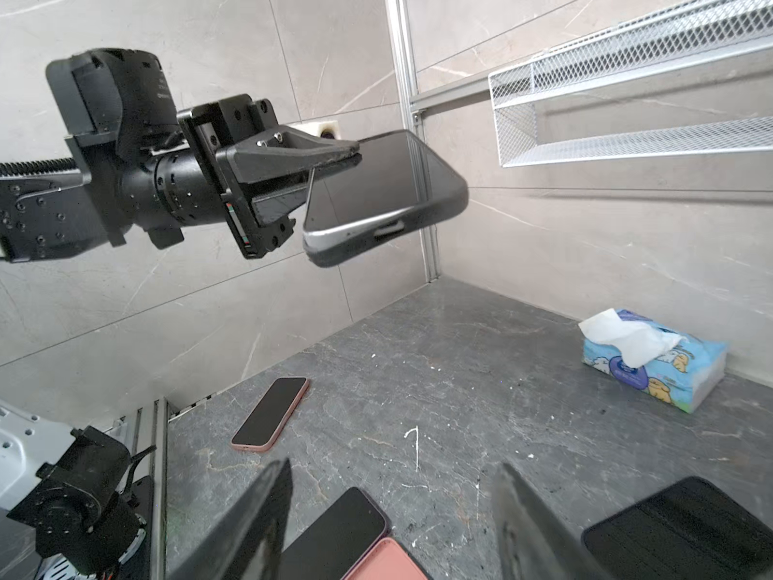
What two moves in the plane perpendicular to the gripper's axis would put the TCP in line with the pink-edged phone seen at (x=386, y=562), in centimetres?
Left 0.1 cm / down 29.5 cm.
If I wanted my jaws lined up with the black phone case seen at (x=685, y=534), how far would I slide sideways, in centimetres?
Right 27.4 cm.
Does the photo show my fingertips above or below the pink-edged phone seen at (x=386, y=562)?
Above.
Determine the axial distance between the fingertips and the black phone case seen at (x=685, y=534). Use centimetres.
10.7 cm.
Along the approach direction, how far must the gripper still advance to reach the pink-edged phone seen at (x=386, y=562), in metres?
0.118 m.
